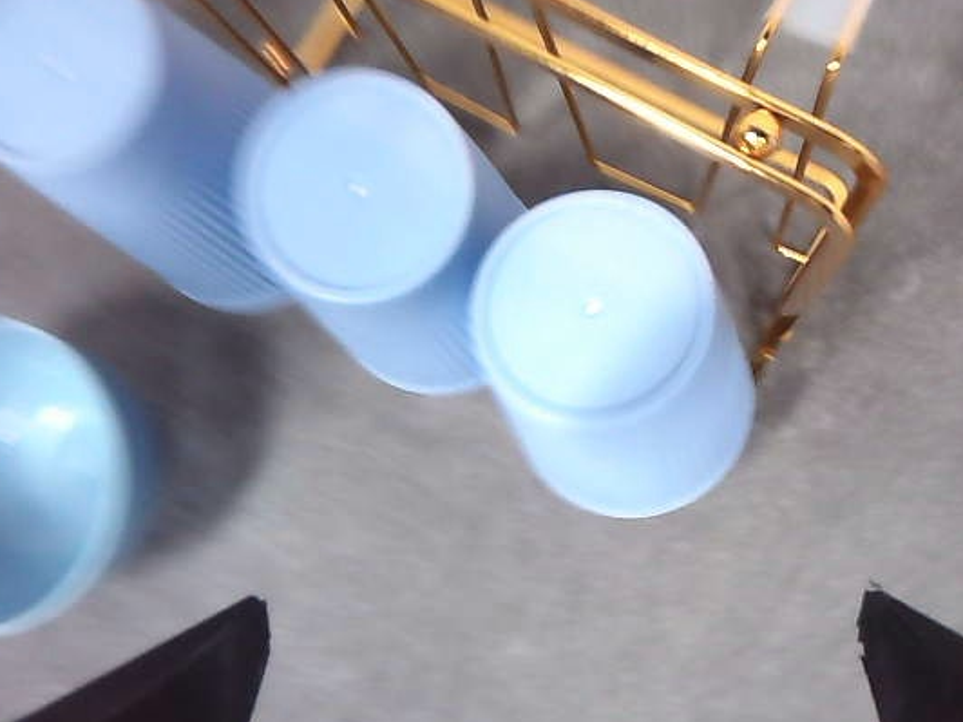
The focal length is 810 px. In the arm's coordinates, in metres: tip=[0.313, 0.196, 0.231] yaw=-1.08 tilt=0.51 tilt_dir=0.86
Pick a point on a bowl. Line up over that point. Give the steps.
Bowl: at (35, 475)
Going straight down, the gripper lands at: (666, 553)
Error right in the image ≈ -0.271 m
Error up in the image ≈ 0.030 m
Image right, in the arm's axes = (cos(yaw), sin(yaw)) = (cos(-1.08), sin(-1.08)) = (0.471, -0.882)
Image up, in the arm's axes = (-sin(yaw), cos(yaw)) = (0.882, 0.471)
Move = error right × image right + error up × image up = -0.271 × (0.471, -0.882) + 0.030 × (0.882, 0.471) = (-0.101, 0.253) m
Target = tip + move = (0.313, 0.196) + (-0.101, 0.253) = (0.212, 0.449) m
Length of the move = √((-0.101)² + 0.253²) = 0.272 m
Lined up before the move (within 0.02 m)? 0.272 ≥ 0.02, so no
